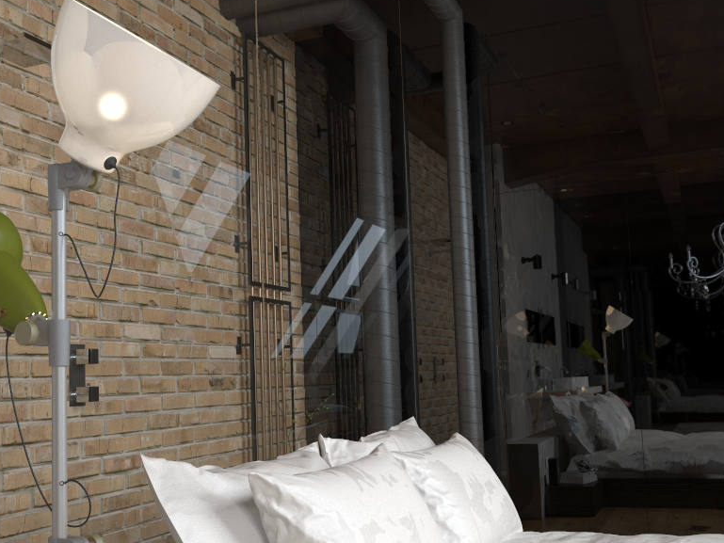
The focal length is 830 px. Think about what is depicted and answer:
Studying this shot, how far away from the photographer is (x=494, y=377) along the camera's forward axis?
470 centimetres

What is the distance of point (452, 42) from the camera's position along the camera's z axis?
4754mm

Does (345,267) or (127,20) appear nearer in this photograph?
(127,20)

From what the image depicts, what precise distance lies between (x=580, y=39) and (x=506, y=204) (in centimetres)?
101

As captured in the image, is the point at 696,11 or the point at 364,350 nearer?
the point at 364,350

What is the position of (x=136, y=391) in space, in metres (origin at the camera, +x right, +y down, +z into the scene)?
(-0.56, 0.30, 2.08)

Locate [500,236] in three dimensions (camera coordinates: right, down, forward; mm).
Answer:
(796, -200, 4774)

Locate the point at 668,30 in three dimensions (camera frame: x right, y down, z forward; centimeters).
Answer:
(167, -131, 453)

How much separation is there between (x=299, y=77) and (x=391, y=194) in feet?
3.04

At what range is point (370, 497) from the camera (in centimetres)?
195

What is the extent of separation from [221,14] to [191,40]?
0.22 meters

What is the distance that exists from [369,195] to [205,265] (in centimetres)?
133

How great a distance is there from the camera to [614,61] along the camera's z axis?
4626 mm

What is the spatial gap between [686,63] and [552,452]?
87.9 inches

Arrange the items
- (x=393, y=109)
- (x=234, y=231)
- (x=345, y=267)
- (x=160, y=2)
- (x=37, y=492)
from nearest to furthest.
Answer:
(x=37, y=492) < (x=160, y=2) < (x=234, y=231) < (x=345, y=267) < (x=393, y=109)

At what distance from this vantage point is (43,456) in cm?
179

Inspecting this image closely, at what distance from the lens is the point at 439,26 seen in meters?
5.06

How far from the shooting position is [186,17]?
2438 millimetres

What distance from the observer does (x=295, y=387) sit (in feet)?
9.32

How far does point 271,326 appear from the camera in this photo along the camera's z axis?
8.95 feet

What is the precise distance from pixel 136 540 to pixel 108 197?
2.74 feet

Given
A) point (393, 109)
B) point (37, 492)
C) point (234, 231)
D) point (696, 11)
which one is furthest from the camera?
point (696, 11)

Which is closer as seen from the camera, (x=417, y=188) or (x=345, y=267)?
(x=345, y=267)
